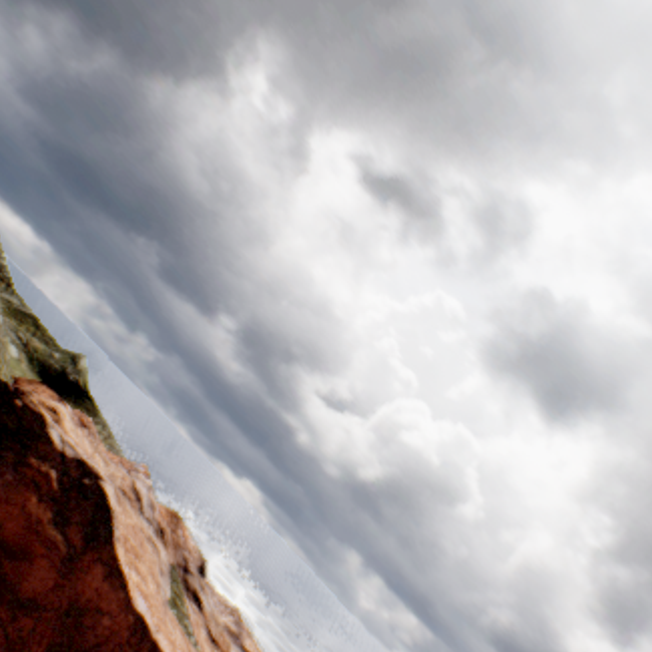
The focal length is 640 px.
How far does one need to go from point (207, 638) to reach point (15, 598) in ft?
70.5

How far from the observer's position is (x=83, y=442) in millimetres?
45847

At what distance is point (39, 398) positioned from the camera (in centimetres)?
4310

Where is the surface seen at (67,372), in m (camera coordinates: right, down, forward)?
(-22.57, 3.81, 62.09)

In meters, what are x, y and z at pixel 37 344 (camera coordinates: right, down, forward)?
(-24.18, 1.22, 59.66)

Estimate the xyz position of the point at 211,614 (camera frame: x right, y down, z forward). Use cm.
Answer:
(-864, 2309, 5541)

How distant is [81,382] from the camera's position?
206 ft

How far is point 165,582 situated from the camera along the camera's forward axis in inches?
1991

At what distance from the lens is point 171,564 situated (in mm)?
53142

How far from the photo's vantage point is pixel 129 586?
37090mm

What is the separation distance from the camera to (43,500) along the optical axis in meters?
38.1

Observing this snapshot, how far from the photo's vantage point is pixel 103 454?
4890cm

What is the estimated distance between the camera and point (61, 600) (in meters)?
35.5
